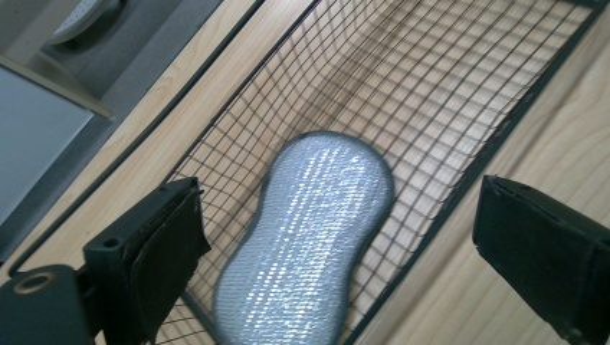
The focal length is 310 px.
**Question:** For the log: distance between the glittery silver peanut-shaped sponge at x=305, y=237 and the point at x=469, y=88?
[A] 165 mm
[B] 311 mm
**Answer:** A

**Question:** From this vantage point, how far off is the point at x=315, y=68?
[A] 131 mm
[B] 285 mm
**Answer:** B

**Question:** How far is the point at x=439, y=204 away from the point at x=104, y=166?
[A] 511 mm
[B] 780 mm
[C] 219 mm
[D] 335 mm
**Answer:** D

**Question:** The glittery silver peanut-shaped sponge at x=305, y=237 vs the point at x=104, y=166: is the first one nearer the camera?
[A] Yes
[B] No
**Answer:** A

**Question:** Estimate the real-world distance between the point at x=315, y=68 and the point at x=463, y=180.
[A] 1548 mm
[B] 724 mm
[C] 338 mm
[D] 158 mm
**Answer:** D

